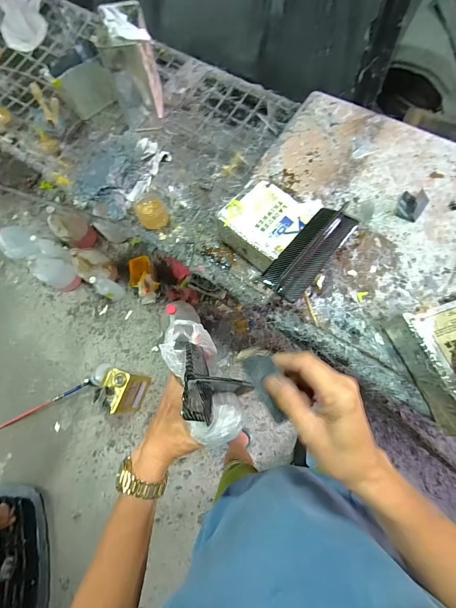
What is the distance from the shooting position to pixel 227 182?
0.879 metres

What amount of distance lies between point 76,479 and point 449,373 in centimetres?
148.5

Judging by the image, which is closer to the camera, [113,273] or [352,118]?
[352,118]

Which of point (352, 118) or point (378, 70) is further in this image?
point (378, 70)

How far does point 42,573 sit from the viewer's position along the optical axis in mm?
1227

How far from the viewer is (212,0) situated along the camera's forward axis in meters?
1.410

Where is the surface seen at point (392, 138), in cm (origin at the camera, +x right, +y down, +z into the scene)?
(44.9, -45.0, 83.7)

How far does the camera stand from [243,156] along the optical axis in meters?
0.899

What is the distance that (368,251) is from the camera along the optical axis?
2.510 feet

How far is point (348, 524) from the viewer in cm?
34.3

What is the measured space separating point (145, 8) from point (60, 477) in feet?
7.334

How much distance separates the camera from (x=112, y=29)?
0.729 meters

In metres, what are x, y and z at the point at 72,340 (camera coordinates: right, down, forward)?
(-0.780, 0.182, 1.542)

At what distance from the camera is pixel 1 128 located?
3.255ft

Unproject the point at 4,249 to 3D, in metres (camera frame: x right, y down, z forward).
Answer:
(-1.073, -0.264, 1.475)

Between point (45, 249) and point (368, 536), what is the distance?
1.663 metres

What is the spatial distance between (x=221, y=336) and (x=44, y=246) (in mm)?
972

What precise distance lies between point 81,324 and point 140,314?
309mm

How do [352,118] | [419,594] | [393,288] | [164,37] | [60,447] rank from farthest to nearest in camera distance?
1. [164,37]
2. [60,447]
3. [352,118]
4. [393,288]
5. [419,594]

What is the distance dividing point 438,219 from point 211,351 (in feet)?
2.294

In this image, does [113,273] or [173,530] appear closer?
[173,530]

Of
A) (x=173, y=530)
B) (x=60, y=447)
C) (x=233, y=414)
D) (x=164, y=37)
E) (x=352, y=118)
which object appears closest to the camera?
(x=233, y=414)

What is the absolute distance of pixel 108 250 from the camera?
166.3 centimetres
